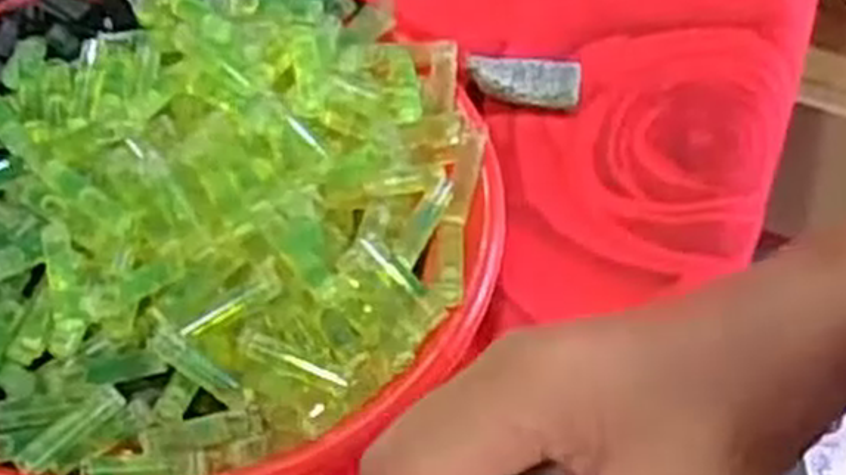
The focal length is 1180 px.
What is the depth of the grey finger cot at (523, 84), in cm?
50.2
